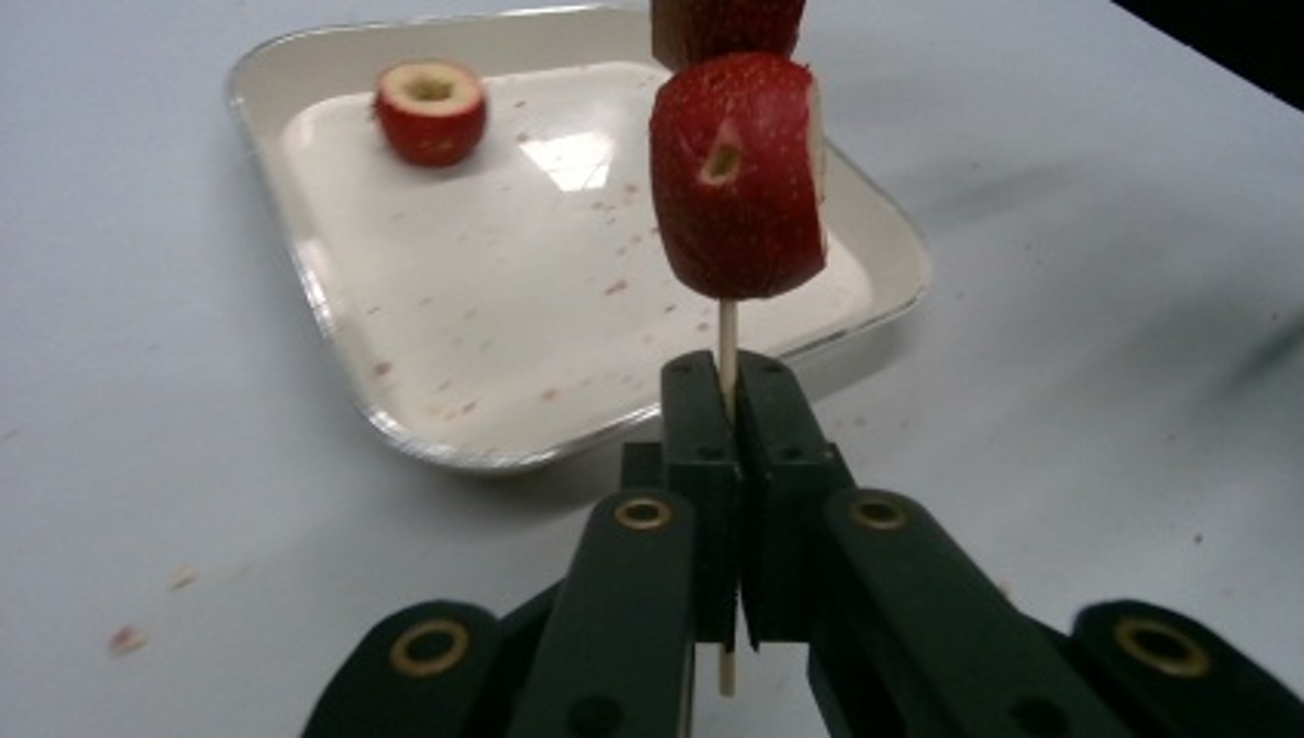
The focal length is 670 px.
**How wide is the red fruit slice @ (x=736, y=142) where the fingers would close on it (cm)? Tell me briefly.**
Maybe 2.0cm.

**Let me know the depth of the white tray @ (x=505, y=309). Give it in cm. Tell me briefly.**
Its depth is about 15.9cm.

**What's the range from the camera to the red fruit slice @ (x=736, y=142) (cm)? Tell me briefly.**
Looks like 7.6cm.

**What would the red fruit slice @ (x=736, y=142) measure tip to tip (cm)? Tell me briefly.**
About 2.8cm.

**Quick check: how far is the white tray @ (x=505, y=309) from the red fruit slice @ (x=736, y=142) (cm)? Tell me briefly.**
9.5cm or so.

